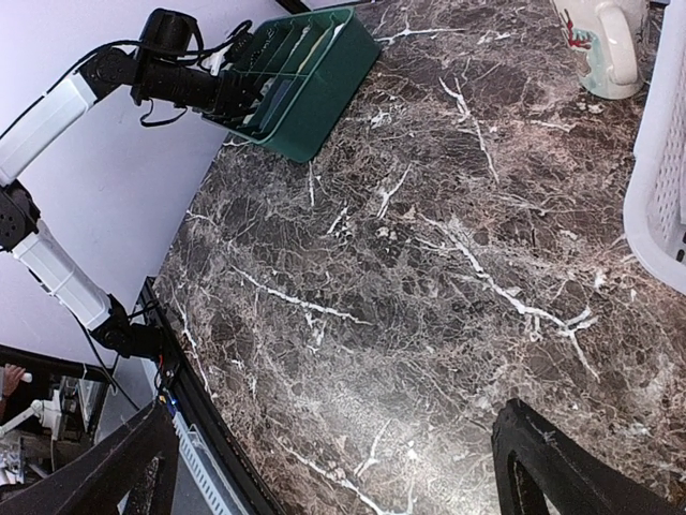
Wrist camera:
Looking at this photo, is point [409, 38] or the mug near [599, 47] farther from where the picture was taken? point [409, 38]
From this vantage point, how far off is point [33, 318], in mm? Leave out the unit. 638
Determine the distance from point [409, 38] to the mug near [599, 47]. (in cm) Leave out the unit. 31
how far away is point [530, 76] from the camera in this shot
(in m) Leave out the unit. 0.32
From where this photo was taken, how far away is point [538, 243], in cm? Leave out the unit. 28
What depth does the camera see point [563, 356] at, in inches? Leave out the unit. 9
